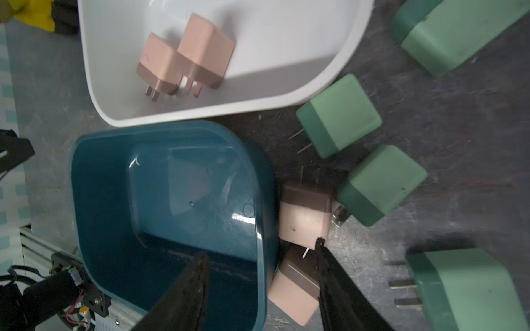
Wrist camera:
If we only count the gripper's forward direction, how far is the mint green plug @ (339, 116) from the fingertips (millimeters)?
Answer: 67 mm from the fingertips.
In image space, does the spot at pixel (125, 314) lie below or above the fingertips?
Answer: In the camera image, the spot at pixel (125, 314) is below the fingertips.
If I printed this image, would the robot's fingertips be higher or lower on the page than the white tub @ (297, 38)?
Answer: The robot's fingertips are lower in the image.
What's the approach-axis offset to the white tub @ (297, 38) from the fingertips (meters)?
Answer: 0.126 m along the approach axis.
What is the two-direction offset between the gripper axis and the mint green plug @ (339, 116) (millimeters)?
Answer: Move 54 mm right and 56 mm up.
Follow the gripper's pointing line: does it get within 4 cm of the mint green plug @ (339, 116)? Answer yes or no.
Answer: no
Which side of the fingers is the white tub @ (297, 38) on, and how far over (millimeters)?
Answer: Close to 30 mm right.
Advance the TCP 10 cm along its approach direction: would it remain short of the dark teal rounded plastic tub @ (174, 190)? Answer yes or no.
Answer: yes
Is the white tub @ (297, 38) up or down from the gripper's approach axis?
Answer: The gripper should go up.
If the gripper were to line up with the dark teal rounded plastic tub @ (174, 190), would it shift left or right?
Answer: Easy: left.
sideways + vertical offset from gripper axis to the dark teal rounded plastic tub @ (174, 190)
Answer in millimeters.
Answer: You'd move 115 mm left and 51 mm down.
